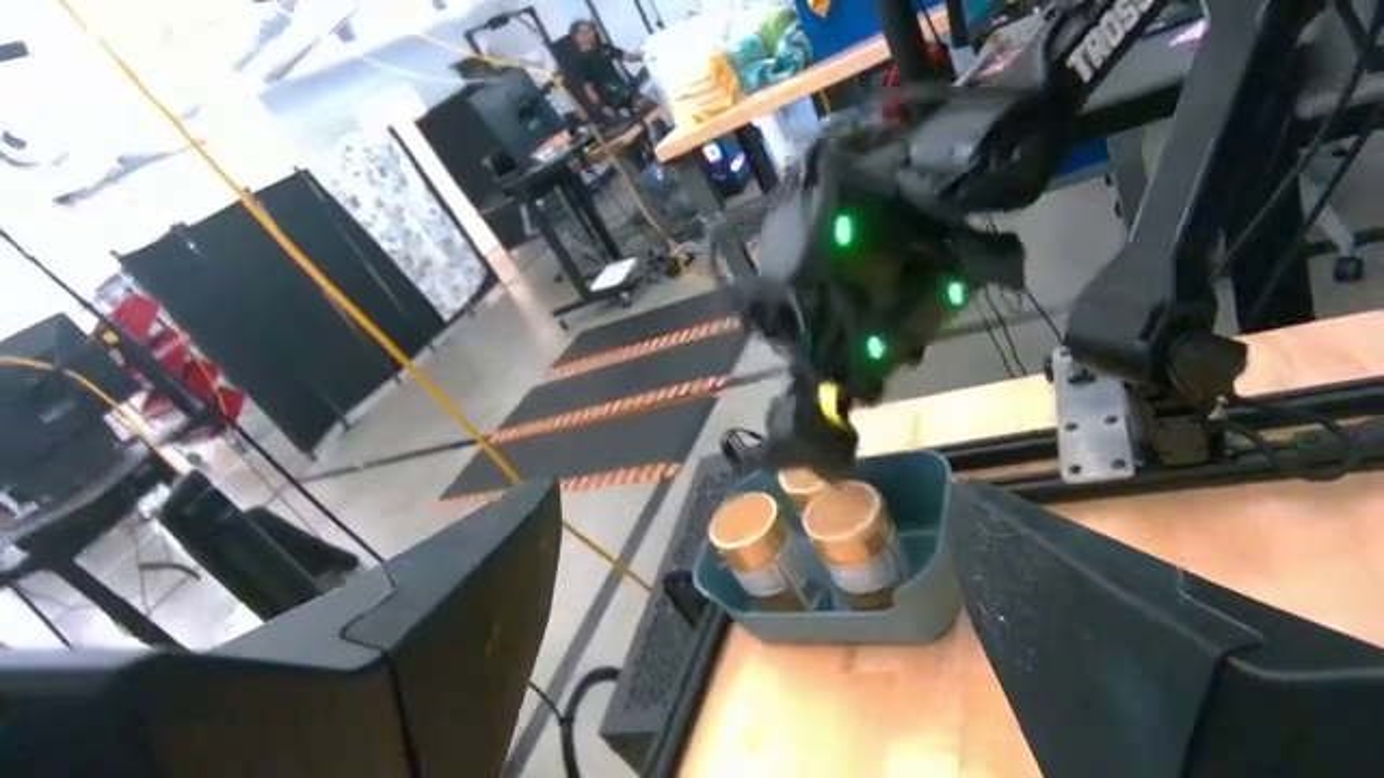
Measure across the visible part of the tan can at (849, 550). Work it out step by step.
Actual size ≈ 5.5 cm
Edges: (824, 563), (894, 528)
Size in the image = √((894 − 824)² + (563 − 528)²) = 78 px
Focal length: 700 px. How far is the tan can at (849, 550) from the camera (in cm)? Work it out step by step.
Depth = focal length × actual size / size in the image = 700 × 5.5 / 78 = 49.4 cm
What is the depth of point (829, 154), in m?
0.36
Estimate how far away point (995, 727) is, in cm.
43.8
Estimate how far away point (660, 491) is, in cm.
242.0
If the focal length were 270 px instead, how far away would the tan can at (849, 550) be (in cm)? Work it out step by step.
Depth = focal length × actual size / size in the image = 270 × 5.5 / 78 = 19.0 cm
